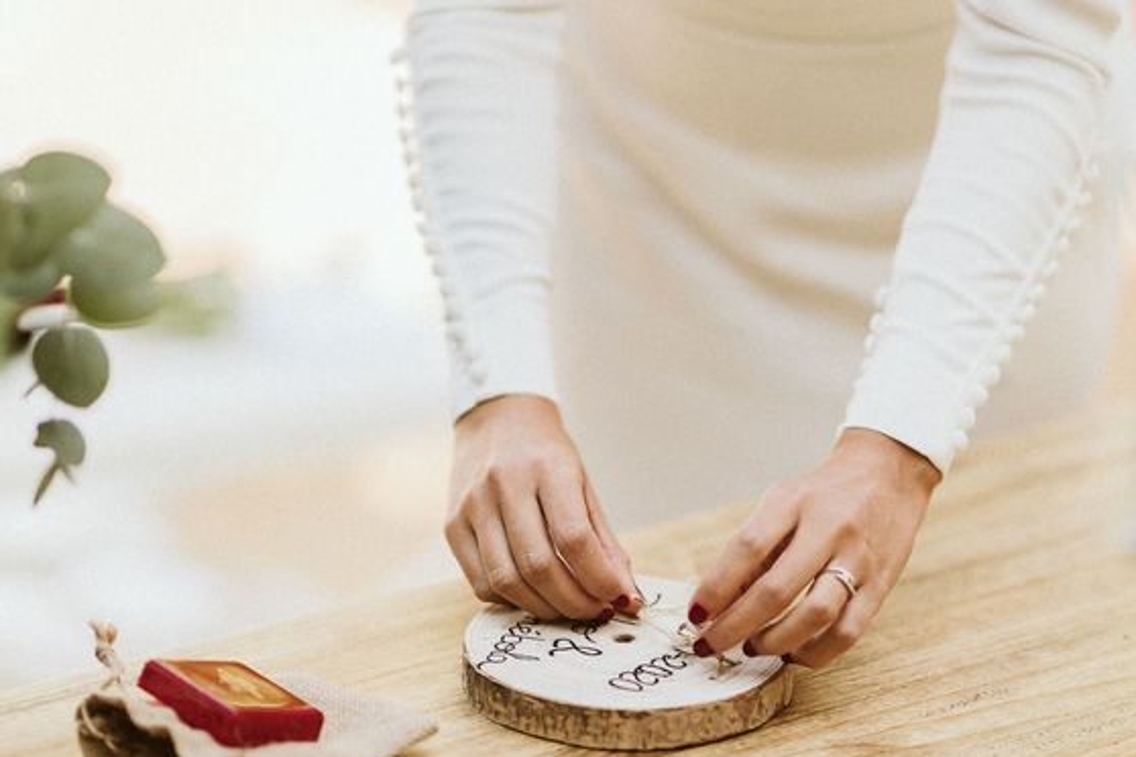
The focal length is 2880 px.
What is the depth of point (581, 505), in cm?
145.2
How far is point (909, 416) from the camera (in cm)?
146.6
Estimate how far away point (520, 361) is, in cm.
155.8
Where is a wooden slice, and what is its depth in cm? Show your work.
Pixel: (617, 678)
Opposite edges: (463, 662), (788, 694)
Span in the image = sqrt((788 - 463)^2 + (694 - 662)^2) = 327 px
Actual span: about 15.8 cm
Depth = focal length * actual span / span in the image = 2880 * 15.8 / 327 = 139.2 cm
